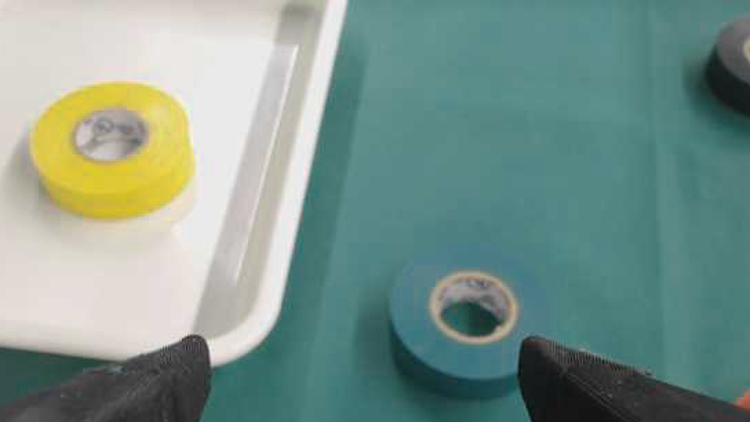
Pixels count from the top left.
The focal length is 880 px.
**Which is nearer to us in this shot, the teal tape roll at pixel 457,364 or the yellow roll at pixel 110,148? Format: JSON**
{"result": "teal tape roll"}

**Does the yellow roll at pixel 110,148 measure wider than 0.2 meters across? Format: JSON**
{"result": false}

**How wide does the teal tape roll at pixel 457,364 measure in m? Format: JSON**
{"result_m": 0.066}

